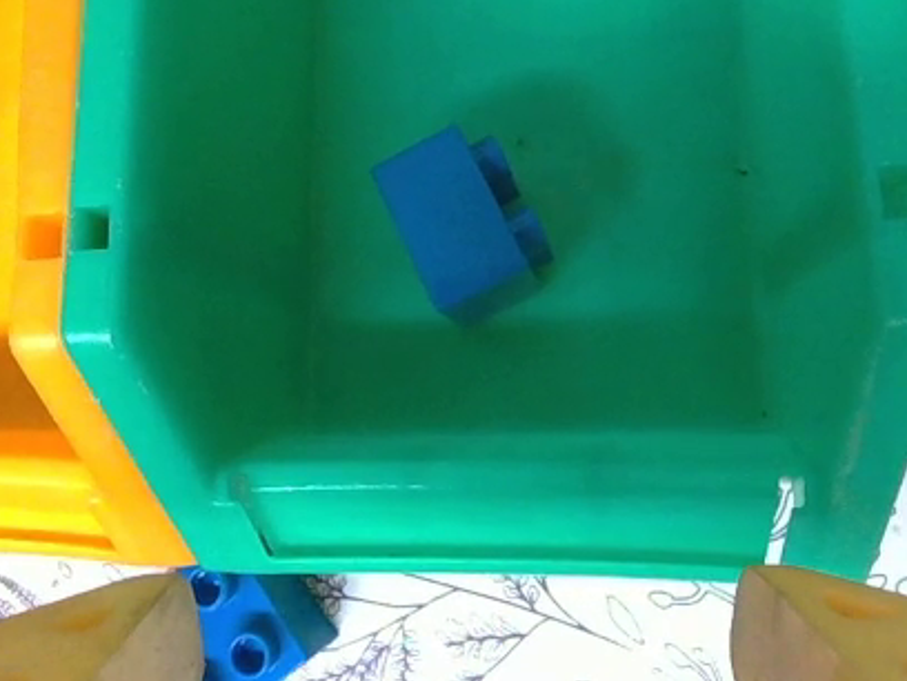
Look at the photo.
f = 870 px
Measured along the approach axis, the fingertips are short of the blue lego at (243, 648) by 5.8 cm.
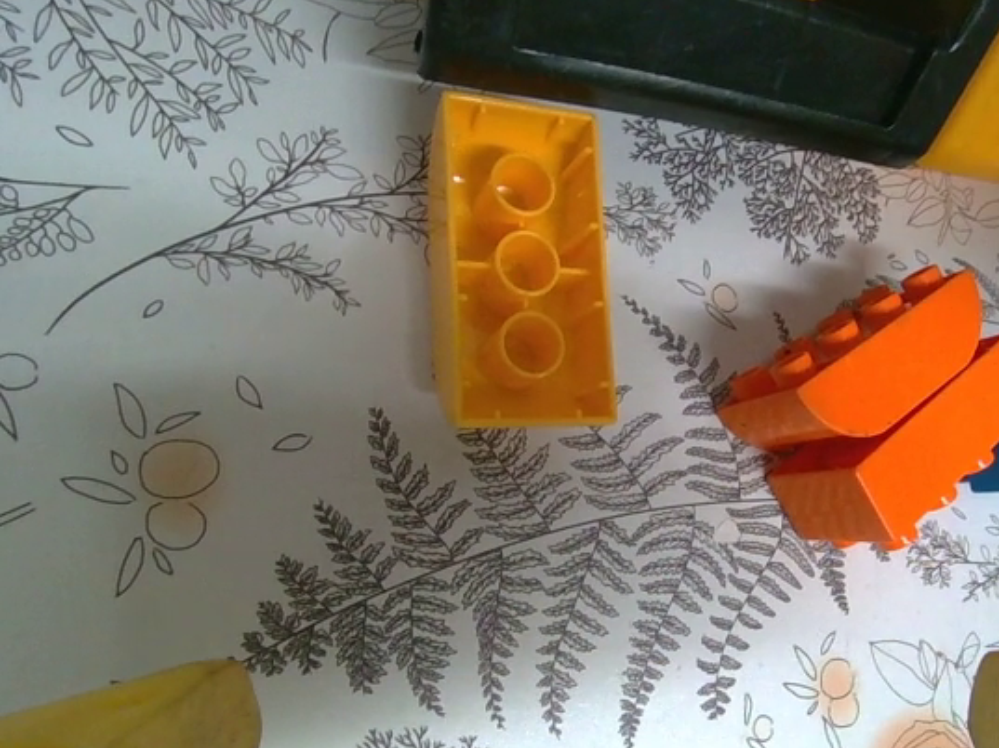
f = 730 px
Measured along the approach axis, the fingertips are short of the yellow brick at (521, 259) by 7.4 cm.
